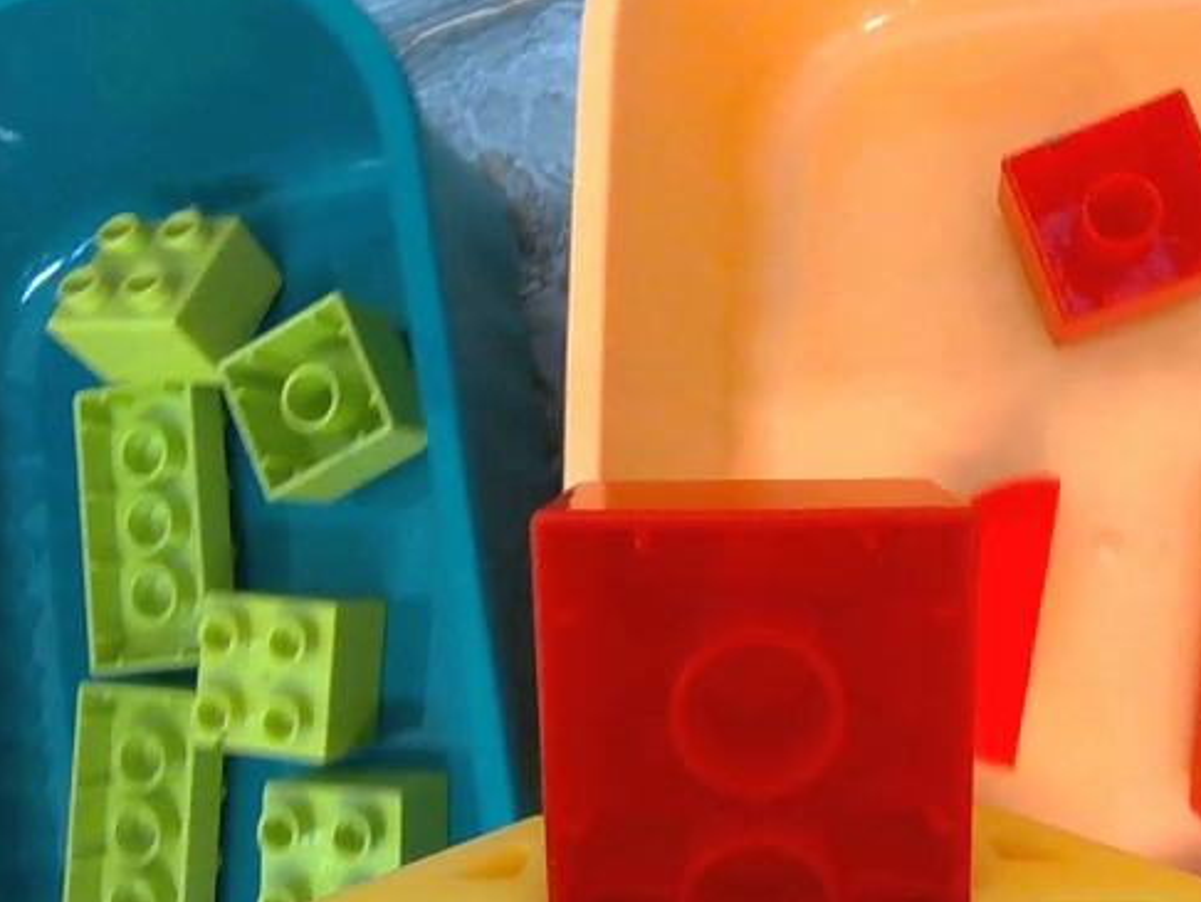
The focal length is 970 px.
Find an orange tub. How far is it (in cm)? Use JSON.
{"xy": [819, 70], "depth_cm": 18.4}
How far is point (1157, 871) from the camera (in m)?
0.075
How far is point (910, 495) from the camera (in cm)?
6.6
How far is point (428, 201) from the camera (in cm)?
14.8
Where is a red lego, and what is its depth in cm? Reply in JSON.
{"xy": [757, 643], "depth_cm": 6.1}
